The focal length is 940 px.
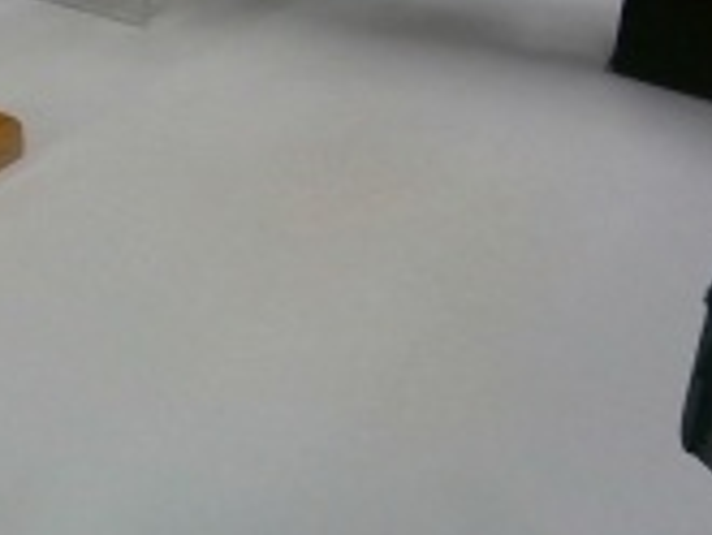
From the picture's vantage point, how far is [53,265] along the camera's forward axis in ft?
0.912

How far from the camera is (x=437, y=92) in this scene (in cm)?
41.0

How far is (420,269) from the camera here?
301 mm

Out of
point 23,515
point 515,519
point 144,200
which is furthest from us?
point 144,200

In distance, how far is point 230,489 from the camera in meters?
0.218

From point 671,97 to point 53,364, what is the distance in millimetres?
292

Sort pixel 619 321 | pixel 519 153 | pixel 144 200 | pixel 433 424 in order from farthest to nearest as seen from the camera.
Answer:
pixel 519 153, pixel 144 200, pixel 619 321, pixel 433 424

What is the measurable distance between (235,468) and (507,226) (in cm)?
14.3

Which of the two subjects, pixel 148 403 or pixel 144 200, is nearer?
pixel 148 403

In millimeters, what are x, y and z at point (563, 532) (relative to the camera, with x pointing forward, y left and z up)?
(223, -43, -58)

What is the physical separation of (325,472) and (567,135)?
0.205 m

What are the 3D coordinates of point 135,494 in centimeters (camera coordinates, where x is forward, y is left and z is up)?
(21.2, 5.0, -5.2)

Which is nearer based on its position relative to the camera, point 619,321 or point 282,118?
point 619,321

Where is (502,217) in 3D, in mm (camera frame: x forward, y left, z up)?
(330, -46, 17)

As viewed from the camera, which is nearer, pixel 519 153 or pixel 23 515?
pixel 23 515

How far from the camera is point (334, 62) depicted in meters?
0.426

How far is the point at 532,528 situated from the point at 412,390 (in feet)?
0.156

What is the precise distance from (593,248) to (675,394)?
0.067m

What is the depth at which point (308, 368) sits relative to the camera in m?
0.256

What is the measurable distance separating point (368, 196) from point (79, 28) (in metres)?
0.190

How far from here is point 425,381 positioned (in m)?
0.258

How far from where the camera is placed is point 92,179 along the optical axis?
0.321 meters

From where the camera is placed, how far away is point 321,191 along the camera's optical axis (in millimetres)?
331
